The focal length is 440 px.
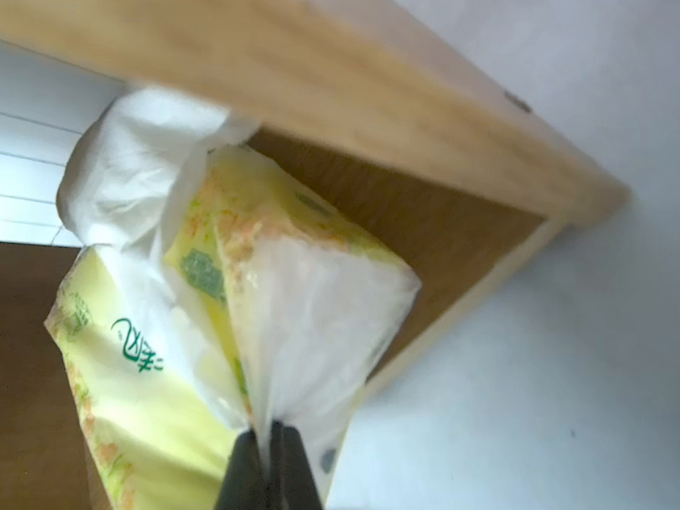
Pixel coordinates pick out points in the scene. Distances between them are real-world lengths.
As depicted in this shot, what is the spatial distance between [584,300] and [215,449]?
9.2 centimetres

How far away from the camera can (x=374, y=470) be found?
15.4 cm

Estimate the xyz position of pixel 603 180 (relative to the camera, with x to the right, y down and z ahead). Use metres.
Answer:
(0.052, -0.015, 0.098)

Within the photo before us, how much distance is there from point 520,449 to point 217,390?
0.262 feet

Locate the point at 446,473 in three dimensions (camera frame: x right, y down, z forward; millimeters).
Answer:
(28, 57, 137)

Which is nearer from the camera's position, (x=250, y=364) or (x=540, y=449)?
(x=250, y=364)

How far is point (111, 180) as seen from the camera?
0.363 feet

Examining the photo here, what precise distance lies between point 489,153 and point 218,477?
0.083 metres

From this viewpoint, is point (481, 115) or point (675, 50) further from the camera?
point (675, 50)

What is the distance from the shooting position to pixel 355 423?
16.0cm

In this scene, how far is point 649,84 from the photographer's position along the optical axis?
4.24 inches

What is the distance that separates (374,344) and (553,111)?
0.074 meters

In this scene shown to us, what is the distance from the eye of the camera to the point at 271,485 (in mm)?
79

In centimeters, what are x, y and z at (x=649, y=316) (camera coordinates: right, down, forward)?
(6.5, 1.1, 10.8)

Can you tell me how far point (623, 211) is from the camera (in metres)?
0.111

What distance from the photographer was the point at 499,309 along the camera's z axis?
0.128m

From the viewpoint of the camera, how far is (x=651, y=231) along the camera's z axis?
0.108 metres

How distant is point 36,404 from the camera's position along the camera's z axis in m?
0.280

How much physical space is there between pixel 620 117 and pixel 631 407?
6.1cm

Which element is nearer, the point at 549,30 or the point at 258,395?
the point at 258,395

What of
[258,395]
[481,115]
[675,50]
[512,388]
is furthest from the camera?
[512,388]

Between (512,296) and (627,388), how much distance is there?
0.029 m

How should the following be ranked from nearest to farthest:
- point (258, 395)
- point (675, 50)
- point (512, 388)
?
point (258, 395), point (675, 50), point (512, 388)
